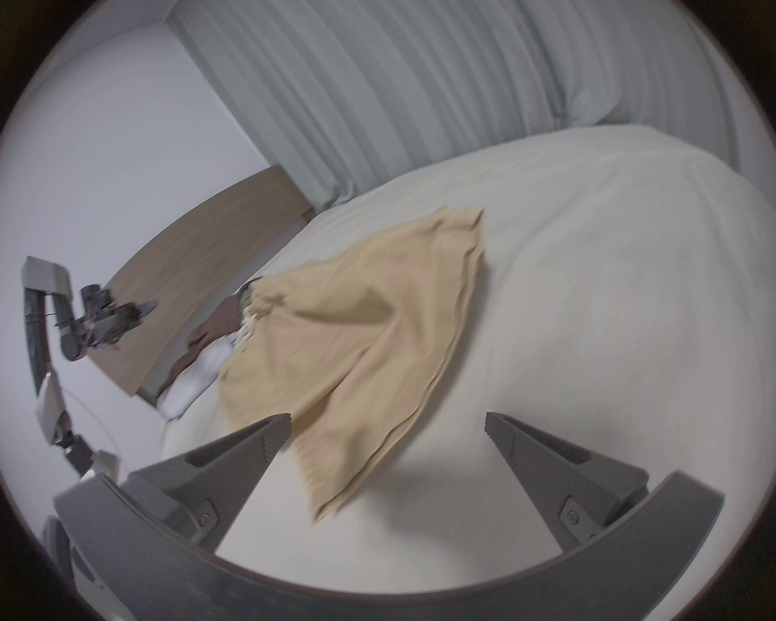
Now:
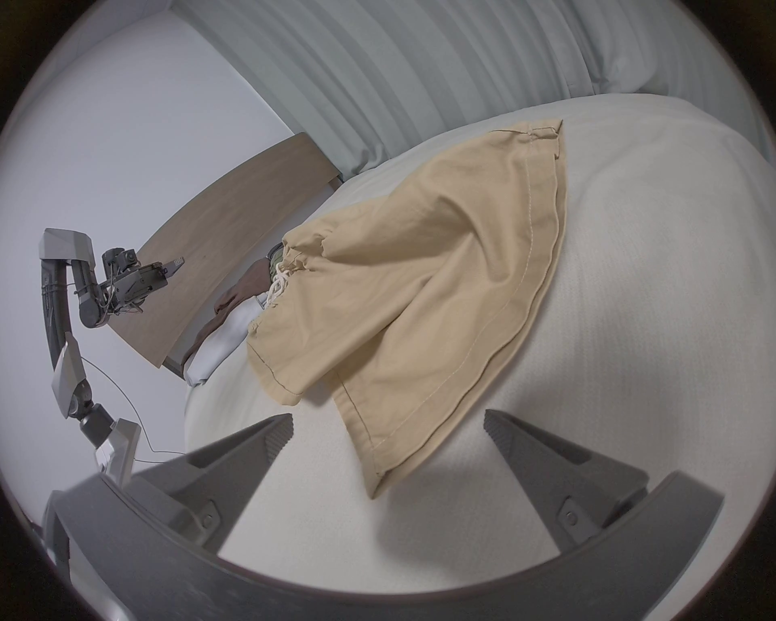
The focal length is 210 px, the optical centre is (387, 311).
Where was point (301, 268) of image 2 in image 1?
[268, 313]
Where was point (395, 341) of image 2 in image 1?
[338, 403]
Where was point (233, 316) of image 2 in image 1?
[205, 354]
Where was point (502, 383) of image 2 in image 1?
[410, 443]
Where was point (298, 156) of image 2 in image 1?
[271, 189]
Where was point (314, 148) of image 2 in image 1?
[287, 181]
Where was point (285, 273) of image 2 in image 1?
[253, 317]
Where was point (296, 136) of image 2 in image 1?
[270, 168]
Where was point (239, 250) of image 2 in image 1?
[211, 282]
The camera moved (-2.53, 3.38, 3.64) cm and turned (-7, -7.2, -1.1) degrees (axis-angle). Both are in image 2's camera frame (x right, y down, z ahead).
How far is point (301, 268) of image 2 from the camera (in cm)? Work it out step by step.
Match in image 1: (268, 313)
Lens distortion: too large to triangulate
Estimated depth ≈ 37.9 cm
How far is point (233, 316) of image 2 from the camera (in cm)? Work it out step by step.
Match in image 1: (205, 354)
Lens distortion: too large to triangulate
Estimated depth ≈ 41.7 cm
